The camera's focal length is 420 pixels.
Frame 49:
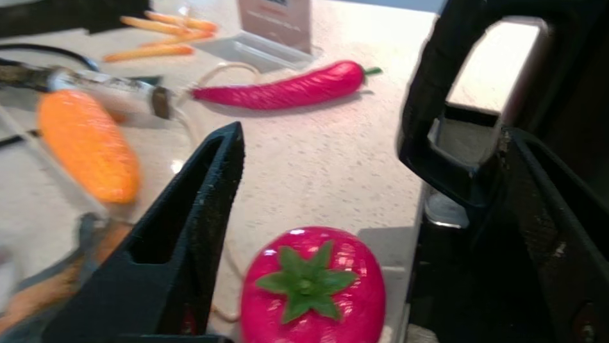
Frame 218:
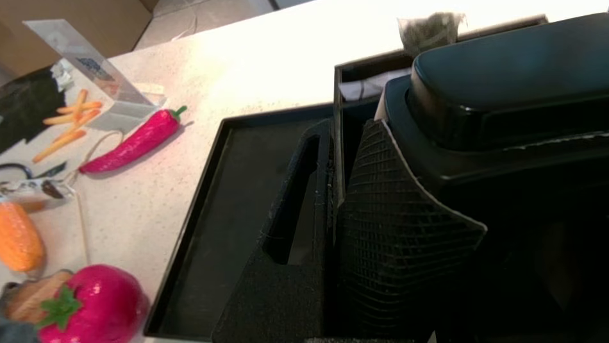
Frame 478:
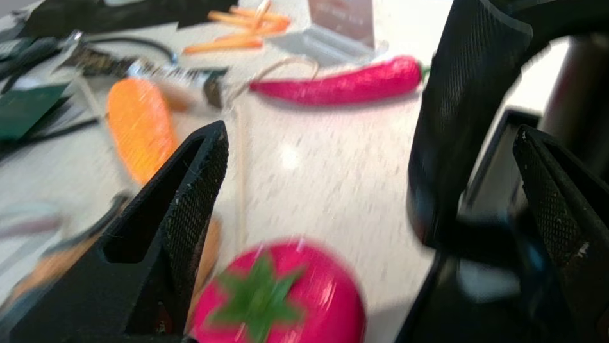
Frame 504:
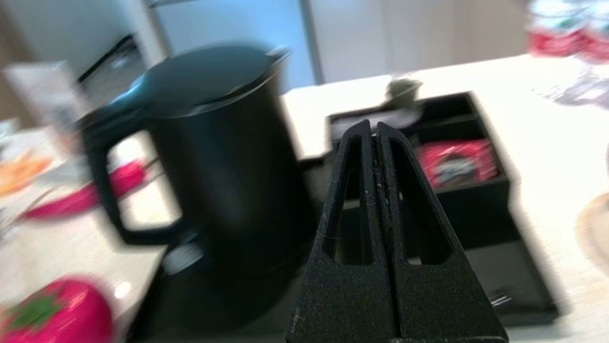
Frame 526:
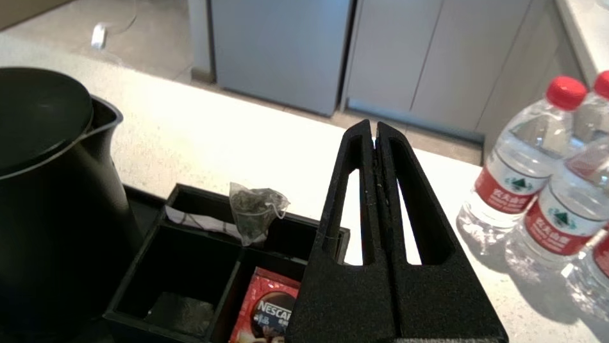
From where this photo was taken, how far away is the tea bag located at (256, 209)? 0.336 m
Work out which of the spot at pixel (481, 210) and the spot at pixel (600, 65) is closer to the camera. the spot at pixel (481, 210)
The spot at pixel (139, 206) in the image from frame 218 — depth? 0.504 m
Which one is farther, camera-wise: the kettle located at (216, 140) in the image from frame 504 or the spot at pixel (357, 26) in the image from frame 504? the spot at pixel (357, 26) in the image from frame 504
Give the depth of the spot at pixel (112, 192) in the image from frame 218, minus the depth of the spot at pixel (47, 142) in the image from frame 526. 0.267 m
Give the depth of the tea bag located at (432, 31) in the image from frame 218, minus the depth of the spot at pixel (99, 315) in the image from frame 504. -0.075 m
